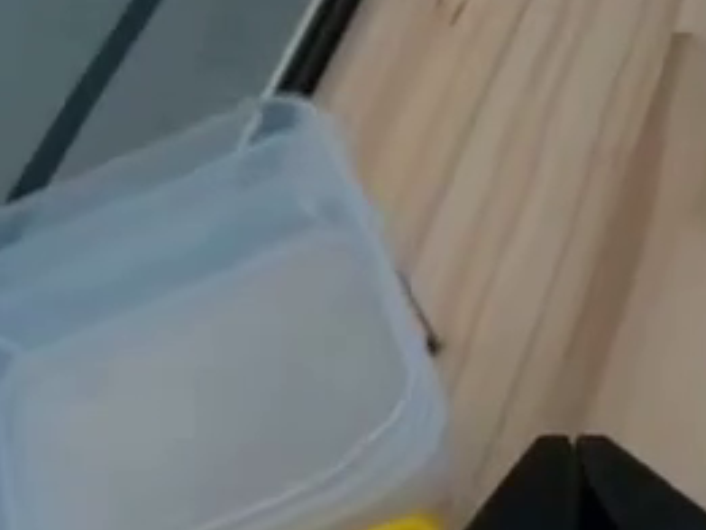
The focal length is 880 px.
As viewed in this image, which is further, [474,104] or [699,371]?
[474,104]

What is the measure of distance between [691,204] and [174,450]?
35.7 centimetres

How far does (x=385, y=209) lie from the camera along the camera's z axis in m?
0.619

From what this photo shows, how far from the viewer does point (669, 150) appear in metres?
0.578

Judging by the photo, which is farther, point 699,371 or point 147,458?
point 699,371

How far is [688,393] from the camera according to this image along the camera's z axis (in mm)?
498

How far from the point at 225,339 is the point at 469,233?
0.222 m

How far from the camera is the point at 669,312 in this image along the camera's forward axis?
0.525 meters

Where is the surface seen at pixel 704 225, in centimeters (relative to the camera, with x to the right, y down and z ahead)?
(22.9, -2.6, 54.5)

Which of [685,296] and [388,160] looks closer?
[685,296]

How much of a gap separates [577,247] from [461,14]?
0.223m

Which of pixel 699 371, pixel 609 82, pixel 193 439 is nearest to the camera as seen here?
pixel 193 439

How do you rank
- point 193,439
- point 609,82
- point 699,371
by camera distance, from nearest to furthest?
1. point 193,439
2. point 699,371
3. point 609,82

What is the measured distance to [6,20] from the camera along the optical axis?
2.294 m

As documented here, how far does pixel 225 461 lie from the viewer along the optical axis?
0.406 metres

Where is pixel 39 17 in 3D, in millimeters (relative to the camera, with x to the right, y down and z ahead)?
(-724, -579, 2272)

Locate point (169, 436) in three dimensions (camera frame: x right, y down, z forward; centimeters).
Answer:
(-8.2, 7.9, 41.4)

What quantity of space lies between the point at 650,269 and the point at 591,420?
109 millimetres

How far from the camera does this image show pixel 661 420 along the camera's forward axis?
496 mm

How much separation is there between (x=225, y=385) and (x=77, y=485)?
0.078 m

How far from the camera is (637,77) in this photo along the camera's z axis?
612 mm

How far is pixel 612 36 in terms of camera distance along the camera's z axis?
634mm

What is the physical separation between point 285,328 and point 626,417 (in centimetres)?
21.8
